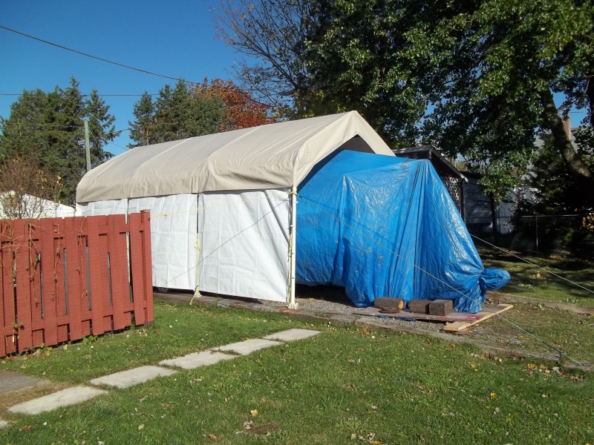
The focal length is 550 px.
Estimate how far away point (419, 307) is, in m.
6.949
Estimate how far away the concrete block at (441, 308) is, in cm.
689.6
